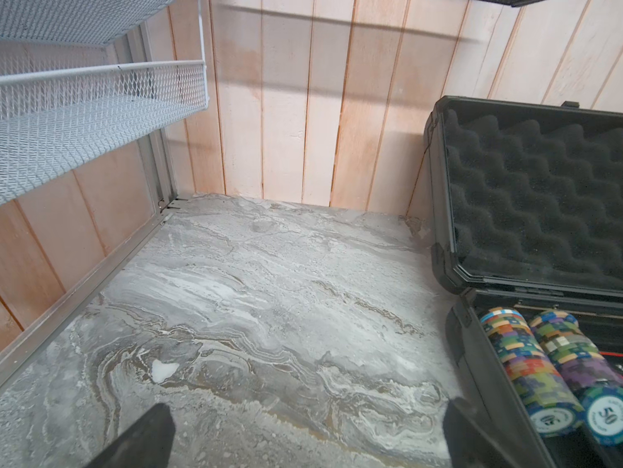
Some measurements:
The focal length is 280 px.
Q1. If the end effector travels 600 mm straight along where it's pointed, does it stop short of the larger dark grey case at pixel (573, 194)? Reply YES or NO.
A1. NO

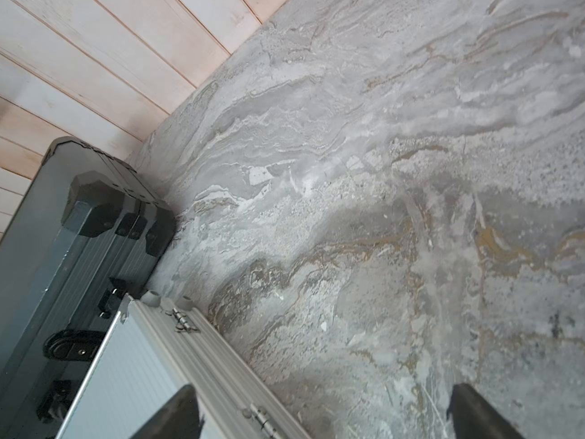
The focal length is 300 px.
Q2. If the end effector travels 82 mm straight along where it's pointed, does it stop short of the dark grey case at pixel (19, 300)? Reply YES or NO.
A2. YES

